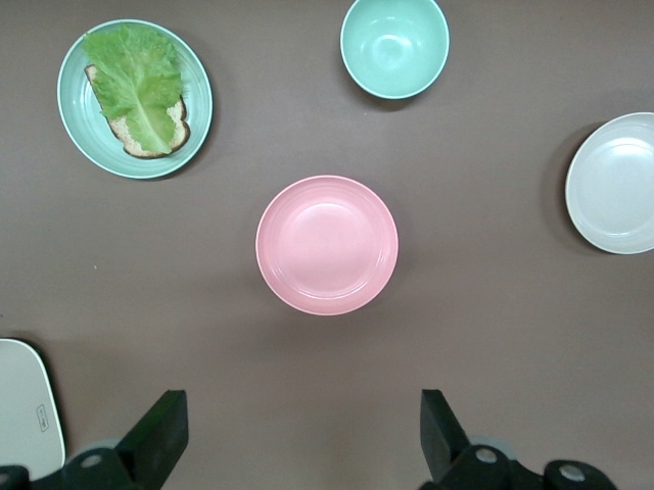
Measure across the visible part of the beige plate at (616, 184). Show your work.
Physical span ≈ 18.2 cm
Edge pixels: (609, 121), (609, 252)
Span in pixels = 252 - 121 = 131 px
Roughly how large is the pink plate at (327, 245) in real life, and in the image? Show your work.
Physical span ≈ 19.7 cm
Edge pixels: (255, 246), (398, 246)
Span in pixels = 398 - 255 = 143 px
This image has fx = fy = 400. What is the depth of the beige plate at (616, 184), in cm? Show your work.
Distance = focal length * physical span / span in pixels = 400 * 18.2 / 131 = 55.6 cm
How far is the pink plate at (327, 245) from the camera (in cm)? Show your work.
Distance = focal length * physical span / span in pixels = 400 * 19.7 / 143 = 55.1 cm
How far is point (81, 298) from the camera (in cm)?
57.9
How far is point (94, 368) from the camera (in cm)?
59.6
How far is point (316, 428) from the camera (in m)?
0.62
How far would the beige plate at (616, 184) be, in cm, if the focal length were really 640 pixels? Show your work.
Distance = focal length * physical span / span in pixels = 640 * 18.2 / 131 = 88.9 cm
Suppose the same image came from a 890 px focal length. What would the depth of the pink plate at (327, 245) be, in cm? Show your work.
Distance = focal length * physical span / span in pixels = 890 * 19.7 / 143 = 122.6 cm
